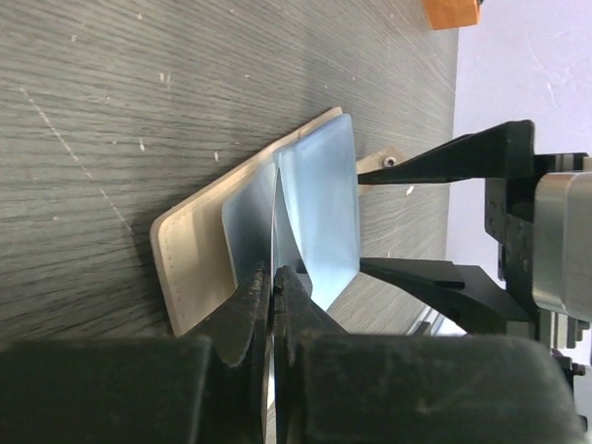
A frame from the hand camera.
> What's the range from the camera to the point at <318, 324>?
0.090 m
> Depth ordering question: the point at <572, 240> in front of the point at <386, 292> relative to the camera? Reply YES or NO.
YES
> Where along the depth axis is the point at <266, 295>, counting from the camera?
0.110 m
